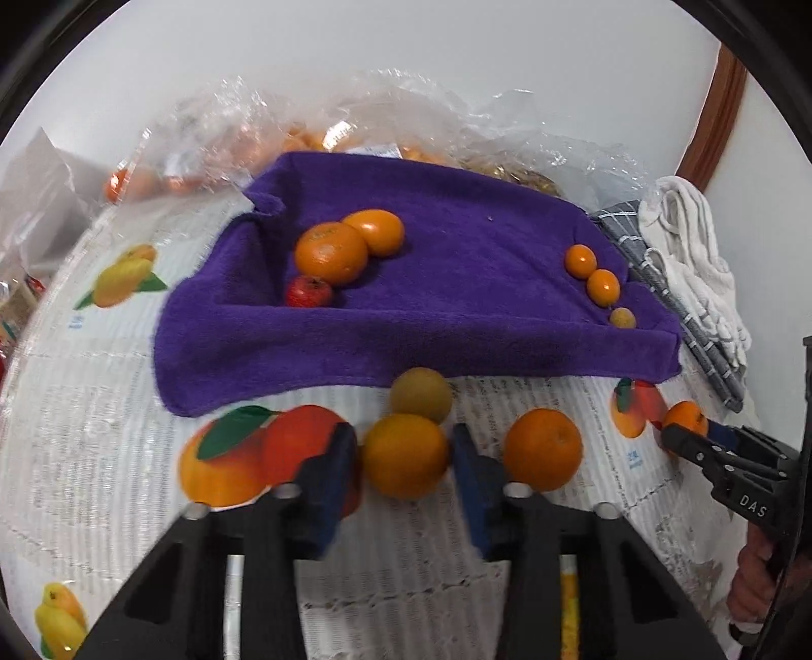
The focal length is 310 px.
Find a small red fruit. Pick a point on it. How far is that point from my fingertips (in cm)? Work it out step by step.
Where the fingertips would meet: at (400, 433), depth ≈ 13.1 cm
Small red fruit: at (305, 292), depth ≈ 14.5 cm
Forward = object depth - fingertip depth = 14.5 - 13.1 = 1.4 cm
Right of the fingertips ≈ -4.6 cm
Down from the fingertips ≈ -6.4 cm
Total distance = √(forward² + right² + down²) = √(1.4² + (-4.6)² + (-6.4)²) = 8.0 cm
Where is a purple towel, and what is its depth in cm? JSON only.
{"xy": [477, 294], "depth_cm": 19.9}
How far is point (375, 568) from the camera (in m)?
0.100
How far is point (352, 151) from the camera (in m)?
0.267
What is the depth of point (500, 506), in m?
0.073
